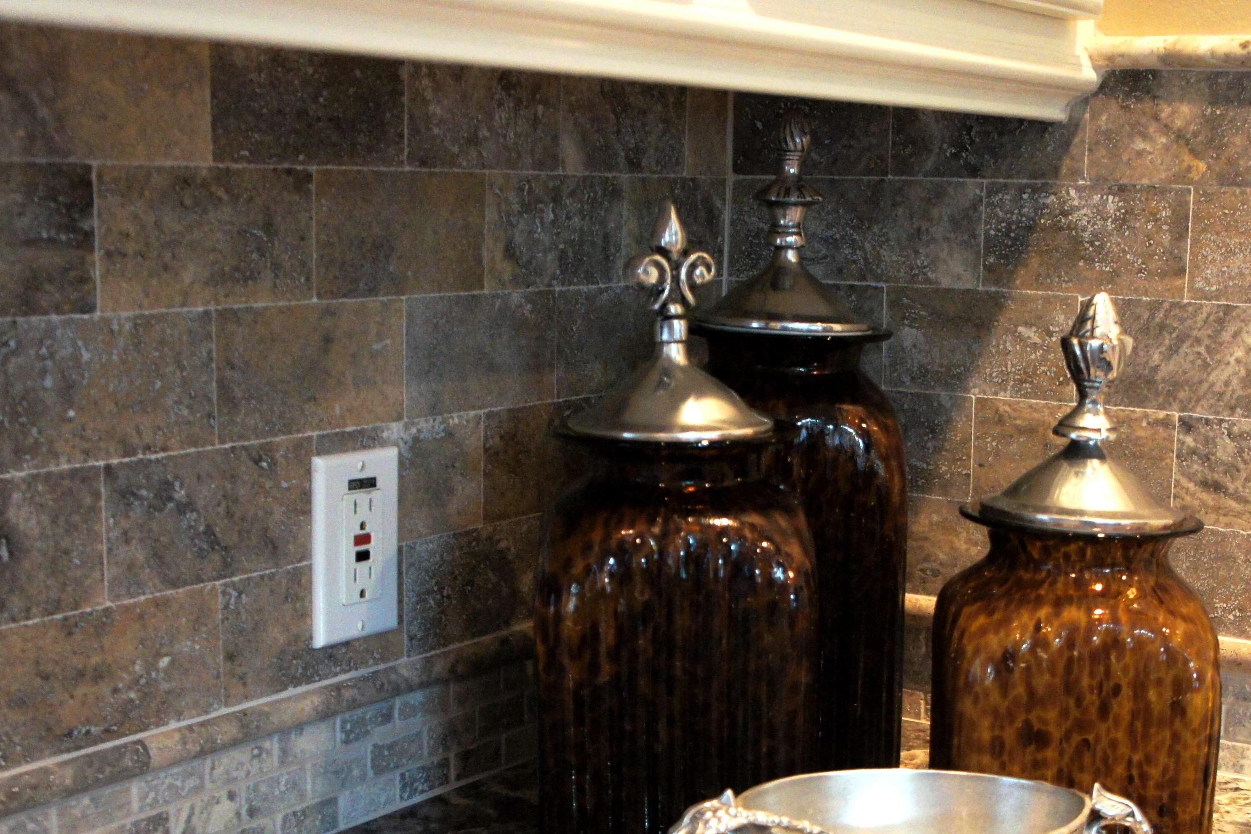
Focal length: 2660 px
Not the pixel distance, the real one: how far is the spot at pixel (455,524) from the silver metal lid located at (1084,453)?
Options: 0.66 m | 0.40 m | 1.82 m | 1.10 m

0.40 m

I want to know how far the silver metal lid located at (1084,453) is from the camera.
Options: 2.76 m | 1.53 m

1.53 m

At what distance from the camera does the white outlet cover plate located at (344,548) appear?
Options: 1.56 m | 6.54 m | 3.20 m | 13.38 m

1.56 m

